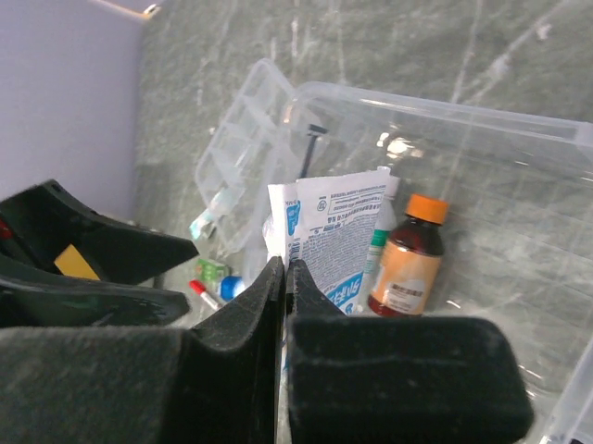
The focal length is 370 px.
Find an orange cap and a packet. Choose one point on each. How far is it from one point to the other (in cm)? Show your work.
Orange cap: at (422, 207), depth ≈ 27.2 cm
Packet: at (324, 216), depth ≈ 15.6 cm
Difference in the image plane ≈ 8.0 cm
Depth difference = 27.2 - 15.6 = 11.6 cm
Total distance = √(difference in the image plane² + depth difference²) = √(8.0² + 11.6²) = 14.1 cm
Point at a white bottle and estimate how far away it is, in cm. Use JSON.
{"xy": [385, 224], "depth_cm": 30.1}
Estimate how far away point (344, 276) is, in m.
0.190
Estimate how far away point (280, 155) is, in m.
0.262
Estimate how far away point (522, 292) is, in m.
0.255
